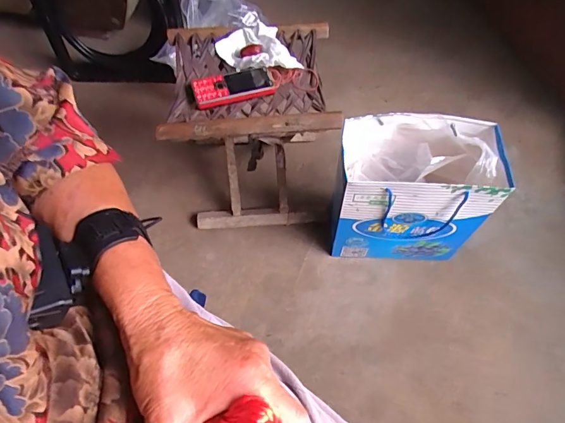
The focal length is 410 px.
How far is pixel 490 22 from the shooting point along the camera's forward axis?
1215mm

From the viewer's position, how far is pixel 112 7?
41.13 inches

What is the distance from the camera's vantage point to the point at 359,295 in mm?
805

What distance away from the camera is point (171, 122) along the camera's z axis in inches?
24.30

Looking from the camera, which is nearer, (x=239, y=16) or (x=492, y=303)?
(x=492, y=303)

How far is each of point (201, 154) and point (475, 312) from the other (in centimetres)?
69.7

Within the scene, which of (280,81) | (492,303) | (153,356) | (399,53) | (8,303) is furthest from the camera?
(399,53)

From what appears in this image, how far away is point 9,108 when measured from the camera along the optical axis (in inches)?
11.17

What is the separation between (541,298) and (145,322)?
2.582 ft

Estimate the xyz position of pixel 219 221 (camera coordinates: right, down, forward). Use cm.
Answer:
(-13.3, 2.2, 87.2)

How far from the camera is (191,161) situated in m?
1.018

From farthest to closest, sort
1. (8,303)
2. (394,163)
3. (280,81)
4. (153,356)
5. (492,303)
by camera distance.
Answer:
1. (492,303)
2. (280,81)
3. (394,163)
4. (153,356)
5. (8,303)

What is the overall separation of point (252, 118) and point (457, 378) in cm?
56.4

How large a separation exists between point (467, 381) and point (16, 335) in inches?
28.38

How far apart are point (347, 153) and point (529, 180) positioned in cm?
48.6

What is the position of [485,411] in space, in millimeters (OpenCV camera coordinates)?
(342, 338, 695)

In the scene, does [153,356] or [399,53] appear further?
[399,53]

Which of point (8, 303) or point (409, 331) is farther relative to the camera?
point (409, 331)

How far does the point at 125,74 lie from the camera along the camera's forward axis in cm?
113.3

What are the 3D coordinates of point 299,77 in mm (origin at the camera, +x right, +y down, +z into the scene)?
(29, -228, 700)

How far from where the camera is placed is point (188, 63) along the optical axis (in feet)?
2.309

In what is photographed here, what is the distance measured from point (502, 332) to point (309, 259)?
14.89 inches

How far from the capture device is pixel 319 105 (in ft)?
2.088
